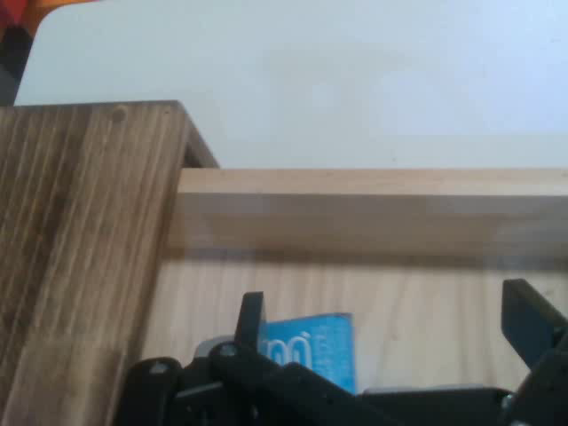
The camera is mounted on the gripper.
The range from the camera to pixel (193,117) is 16.4 inches.
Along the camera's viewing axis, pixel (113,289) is 9.7 inches out.
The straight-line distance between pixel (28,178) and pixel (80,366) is 4.2 inches.
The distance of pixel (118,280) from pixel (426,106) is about 9.7 inches.
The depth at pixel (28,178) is 11.0 inches.
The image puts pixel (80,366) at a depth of 9.2 inches.
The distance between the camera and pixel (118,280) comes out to 9.8 inches.
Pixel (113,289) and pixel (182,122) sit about 3.5 inches from each other.
